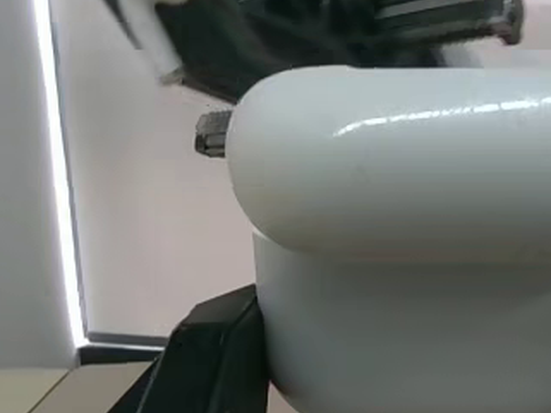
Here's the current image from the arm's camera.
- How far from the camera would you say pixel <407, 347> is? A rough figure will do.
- Pixel <407, 347> has a depth from the camera of 0.08 metres.
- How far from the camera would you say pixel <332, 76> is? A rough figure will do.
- Pixel <332, 76> has a depth from the camera of 0.08 metres.
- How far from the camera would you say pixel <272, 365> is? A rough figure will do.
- Pixel <272, 365> has a depth from the camera of 0.10 metres.
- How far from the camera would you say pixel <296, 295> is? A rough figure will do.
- Pixel <296, 295> has a depth from the camera of 0.09 metres.
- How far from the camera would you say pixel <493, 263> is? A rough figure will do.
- Pixel <493, 263> has a depth from the camera of 0.08 metres.
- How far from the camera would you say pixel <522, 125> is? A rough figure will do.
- Pixel <522, 125> has a depth from the camera of 0.07 metres.
